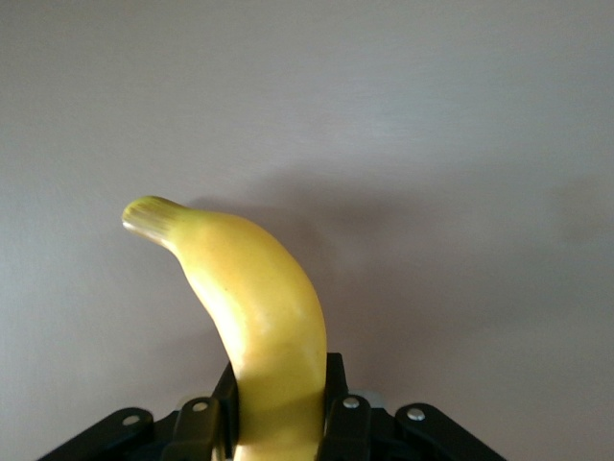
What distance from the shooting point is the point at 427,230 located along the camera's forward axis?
0.187 m

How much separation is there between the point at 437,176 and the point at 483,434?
14.4 cm

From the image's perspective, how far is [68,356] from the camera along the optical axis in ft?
0.704

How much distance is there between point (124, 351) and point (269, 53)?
0.180 metres

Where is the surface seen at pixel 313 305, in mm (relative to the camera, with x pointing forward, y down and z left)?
(138, 26, -1)

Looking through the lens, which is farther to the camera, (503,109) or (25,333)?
(25,333)

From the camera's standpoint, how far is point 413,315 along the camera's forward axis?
19.5 centimetres

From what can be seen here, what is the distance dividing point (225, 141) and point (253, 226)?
64 mm

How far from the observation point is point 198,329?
206mm

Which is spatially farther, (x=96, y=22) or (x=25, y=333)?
(x=25, y=333)

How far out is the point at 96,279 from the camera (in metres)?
0.205

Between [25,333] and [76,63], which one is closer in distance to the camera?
[76,63]

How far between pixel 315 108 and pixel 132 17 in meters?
0.100

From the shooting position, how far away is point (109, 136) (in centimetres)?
19.2

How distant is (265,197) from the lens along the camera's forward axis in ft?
0.627

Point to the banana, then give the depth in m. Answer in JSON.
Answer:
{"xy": [257, 317], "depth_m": 0.129}

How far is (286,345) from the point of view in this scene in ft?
0.426

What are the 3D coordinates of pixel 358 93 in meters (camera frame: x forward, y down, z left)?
(0.179, -0.068, -0.023)
